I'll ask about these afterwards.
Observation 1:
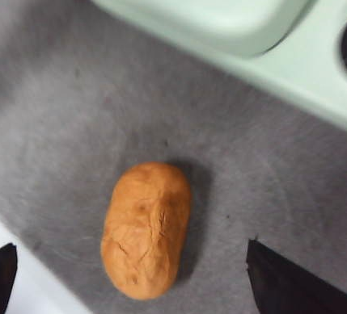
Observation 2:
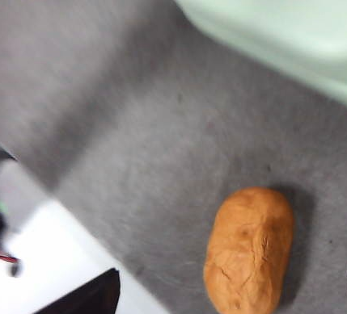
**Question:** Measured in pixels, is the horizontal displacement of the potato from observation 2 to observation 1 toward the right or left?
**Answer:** Left

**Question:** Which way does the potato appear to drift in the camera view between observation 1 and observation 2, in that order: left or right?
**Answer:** Right

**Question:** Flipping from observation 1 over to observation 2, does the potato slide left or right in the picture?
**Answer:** Right

